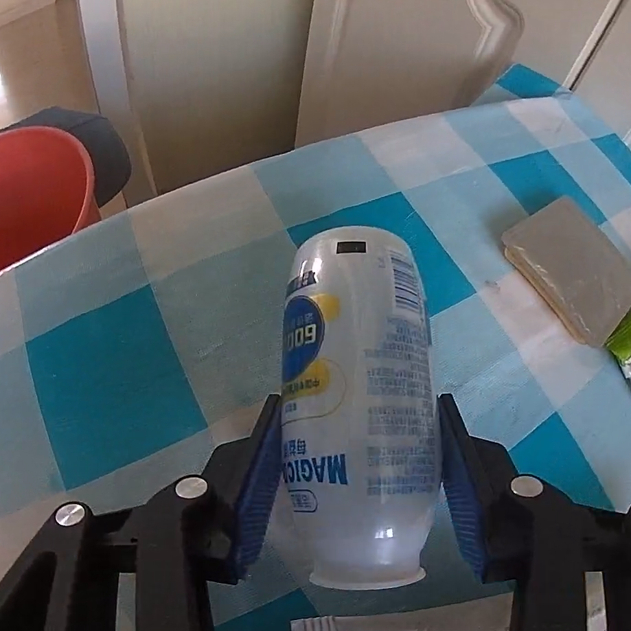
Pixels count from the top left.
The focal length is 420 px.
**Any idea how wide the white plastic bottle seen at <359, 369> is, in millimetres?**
Roughly 37 millimetres.

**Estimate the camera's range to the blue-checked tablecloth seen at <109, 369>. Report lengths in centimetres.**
The depth is 11.9 centimetres.

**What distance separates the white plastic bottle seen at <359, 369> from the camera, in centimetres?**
Somewhere near 9.4 centimetres.

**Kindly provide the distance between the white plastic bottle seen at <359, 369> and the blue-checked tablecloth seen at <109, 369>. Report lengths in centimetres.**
It's about 8.7 centimetres.

